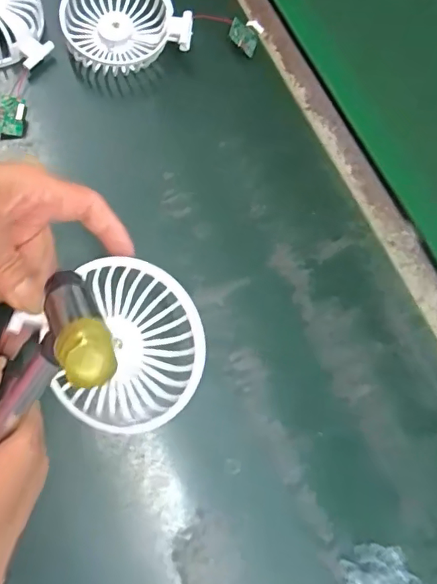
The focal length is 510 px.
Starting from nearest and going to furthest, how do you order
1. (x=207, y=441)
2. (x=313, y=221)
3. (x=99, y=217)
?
(x=99, y=217) → (x=207, y=441) → (x=313, y=221)

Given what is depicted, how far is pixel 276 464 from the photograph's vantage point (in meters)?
0.38

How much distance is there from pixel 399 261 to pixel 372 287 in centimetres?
3.2

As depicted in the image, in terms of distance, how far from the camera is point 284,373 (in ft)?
1.26

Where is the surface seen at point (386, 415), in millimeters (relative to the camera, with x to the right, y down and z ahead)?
(100, 69, 398)

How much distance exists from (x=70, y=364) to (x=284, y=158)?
0.26 metres

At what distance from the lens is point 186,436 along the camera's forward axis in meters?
0.36

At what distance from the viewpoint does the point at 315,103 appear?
42.5 centimetres

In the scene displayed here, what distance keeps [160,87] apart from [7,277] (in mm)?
218

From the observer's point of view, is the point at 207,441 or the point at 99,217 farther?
the point at 207,441

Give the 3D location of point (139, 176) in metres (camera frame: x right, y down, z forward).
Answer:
(-0.061, -0.090, 0.377)

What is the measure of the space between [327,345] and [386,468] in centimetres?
7.6

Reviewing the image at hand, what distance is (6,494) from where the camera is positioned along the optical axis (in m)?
0.22

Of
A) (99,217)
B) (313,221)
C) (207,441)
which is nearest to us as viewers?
(99,217)

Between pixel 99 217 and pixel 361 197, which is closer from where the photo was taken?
pixel 99 217

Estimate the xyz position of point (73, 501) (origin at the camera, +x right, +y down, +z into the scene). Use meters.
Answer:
(-0.093, 0.120, 0.337)

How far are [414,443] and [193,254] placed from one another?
0.591 ft

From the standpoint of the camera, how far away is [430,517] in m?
0.40

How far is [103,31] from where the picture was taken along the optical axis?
366 mm

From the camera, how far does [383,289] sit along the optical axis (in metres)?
0.41

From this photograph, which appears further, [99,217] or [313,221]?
[313,221]

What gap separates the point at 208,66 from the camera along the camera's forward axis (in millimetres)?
400

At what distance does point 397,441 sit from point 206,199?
195 millimetres
